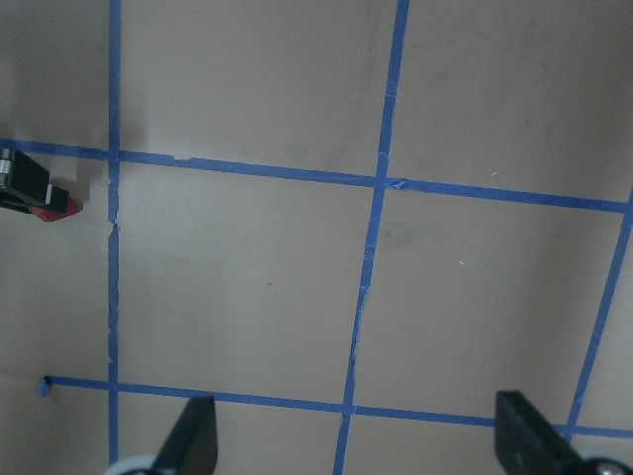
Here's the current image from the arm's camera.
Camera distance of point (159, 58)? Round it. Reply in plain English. Approximately 39 cm.
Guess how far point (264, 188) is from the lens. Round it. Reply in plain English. About 42 cm.
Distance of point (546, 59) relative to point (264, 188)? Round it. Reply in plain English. That's roughly 27 cm.
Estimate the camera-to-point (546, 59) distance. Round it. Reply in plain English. Estimated at 39 cm.
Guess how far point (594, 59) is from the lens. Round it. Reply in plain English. That's 39 cm.
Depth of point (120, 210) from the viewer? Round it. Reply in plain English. 43 cm, roughly.
